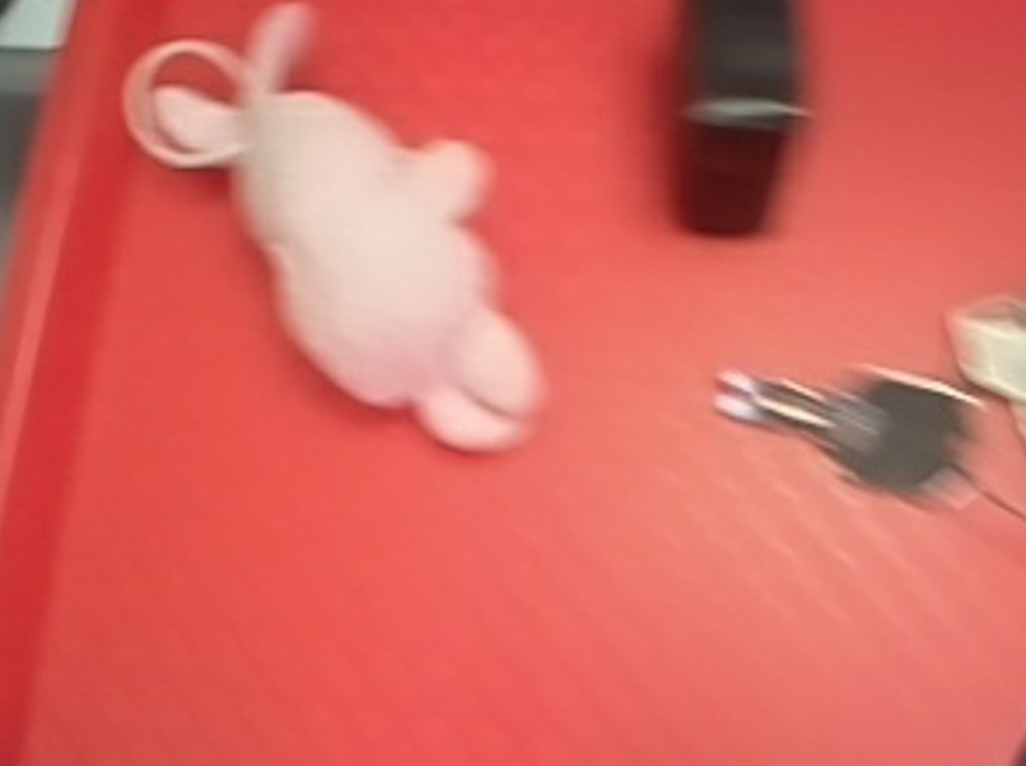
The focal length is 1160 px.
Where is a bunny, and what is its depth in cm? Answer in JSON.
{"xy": [355, 211], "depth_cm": 21.5}
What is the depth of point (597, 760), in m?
0.222
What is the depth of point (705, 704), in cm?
22.3
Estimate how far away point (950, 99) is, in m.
0.248
